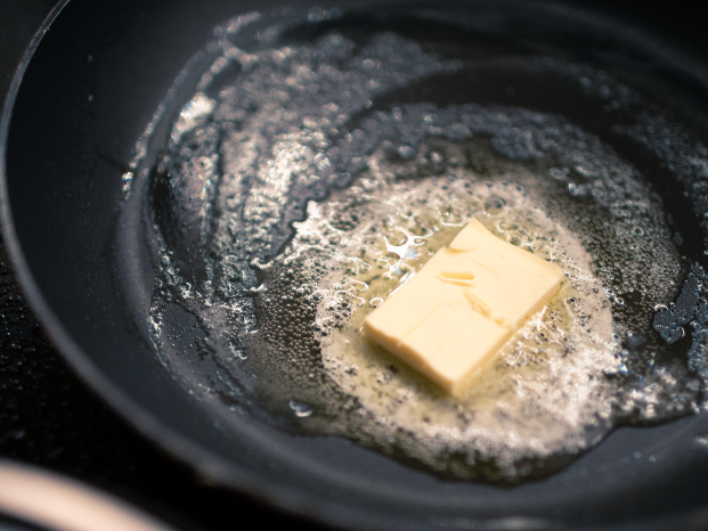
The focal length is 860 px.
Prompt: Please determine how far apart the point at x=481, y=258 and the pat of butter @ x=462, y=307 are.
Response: 0.017 m

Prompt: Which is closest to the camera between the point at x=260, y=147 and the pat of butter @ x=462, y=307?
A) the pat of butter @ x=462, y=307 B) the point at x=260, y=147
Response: A) the pat of butter @ x=462, y=307

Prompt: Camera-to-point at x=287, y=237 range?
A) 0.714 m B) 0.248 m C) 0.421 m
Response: B) 0.248 m

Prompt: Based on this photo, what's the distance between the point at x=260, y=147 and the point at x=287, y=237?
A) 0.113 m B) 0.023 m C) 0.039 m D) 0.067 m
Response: C) 0.039 m

